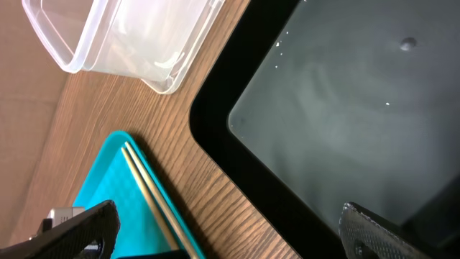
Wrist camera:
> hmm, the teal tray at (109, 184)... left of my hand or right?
left
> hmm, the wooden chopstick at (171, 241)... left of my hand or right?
left
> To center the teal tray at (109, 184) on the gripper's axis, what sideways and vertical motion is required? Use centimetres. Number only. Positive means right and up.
[-17.0, -13.9]
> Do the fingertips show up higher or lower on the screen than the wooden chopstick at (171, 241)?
higher
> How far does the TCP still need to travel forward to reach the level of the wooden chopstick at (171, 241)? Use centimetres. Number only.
9.8
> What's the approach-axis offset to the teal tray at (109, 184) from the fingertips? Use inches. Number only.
7.7
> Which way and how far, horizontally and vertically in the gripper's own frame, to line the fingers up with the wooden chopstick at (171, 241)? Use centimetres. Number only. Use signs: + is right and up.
[-5.9, -13.5]
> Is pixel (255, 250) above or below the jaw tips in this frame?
below
